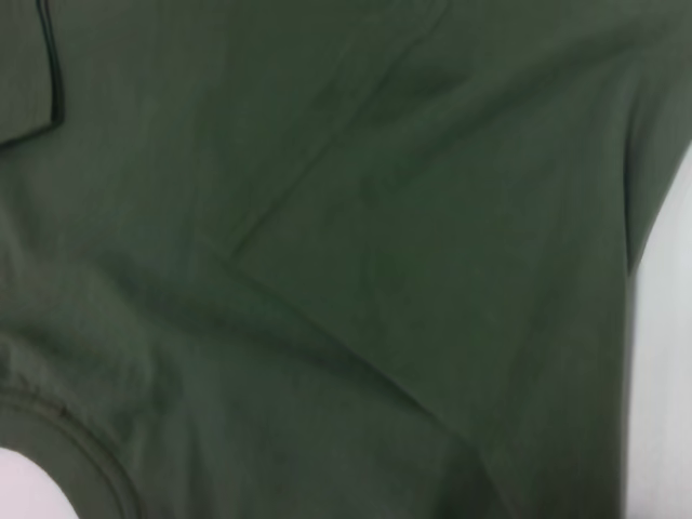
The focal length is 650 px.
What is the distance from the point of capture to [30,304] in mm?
318

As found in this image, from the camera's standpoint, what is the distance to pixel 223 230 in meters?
0.279

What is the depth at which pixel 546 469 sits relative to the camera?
0.206m

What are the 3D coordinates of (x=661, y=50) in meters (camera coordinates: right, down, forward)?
(0.099, -0.068, 0.213)

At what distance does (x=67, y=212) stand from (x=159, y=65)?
84mm

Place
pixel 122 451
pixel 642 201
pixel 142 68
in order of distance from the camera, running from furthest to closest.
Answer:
pixel 142 68, pixel 122 451, pixel 642 201

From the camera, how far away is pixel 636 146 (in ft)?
0.685

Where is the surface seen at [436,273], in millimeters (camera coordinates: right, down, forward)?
(30, 4, 233)

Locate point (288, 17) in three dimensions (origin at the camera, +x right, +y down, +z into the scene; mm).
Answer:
(-28, -106, 286)

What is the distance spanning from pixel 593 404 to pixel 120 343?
0.196 metres

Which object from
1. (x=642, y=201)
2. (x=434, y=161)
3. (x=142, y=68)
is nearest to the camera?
(x=642, y=201)

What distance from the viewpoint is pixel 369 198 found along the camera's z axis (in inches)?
9.88

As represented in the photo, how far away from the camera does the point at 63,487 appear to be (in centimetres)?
29.1

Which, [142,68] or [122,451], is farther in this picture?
[142,68]

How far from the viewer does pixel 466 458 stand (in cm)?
21.7

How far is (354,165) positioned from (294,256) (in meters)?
0.043

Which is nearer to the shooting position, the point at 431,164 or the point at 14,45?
the point at 431,164

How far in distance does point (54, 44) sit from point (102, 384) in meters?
0.189

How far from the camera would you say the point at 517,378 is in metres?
0.214

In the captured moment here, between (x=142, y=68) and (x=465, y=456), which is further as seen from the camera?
(x=142, y=68)

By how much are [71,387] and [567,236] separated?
0.223 m

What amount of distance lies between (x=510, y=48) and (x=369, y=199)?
0.075 meters

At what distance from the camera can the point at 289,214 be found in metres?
0.266
